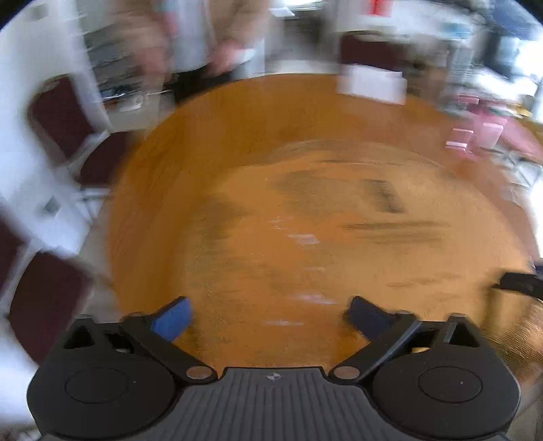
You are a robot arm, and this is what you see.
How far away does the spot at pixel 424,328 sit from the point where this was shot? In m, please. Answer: Estimated at 0.08 m.
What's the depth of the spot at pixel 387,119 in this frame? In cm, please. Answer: It's roughly 48 cm from the lens.
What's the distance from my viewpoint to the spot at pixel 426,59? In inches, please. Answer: I'd say 71 in.
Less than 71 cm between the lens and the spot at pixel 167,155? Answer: Yes.
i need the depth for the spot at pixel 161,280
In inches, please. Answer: 12 in or so.
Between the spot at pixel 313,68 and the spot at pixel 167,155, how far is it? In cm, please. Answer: Approximately 327 cm.
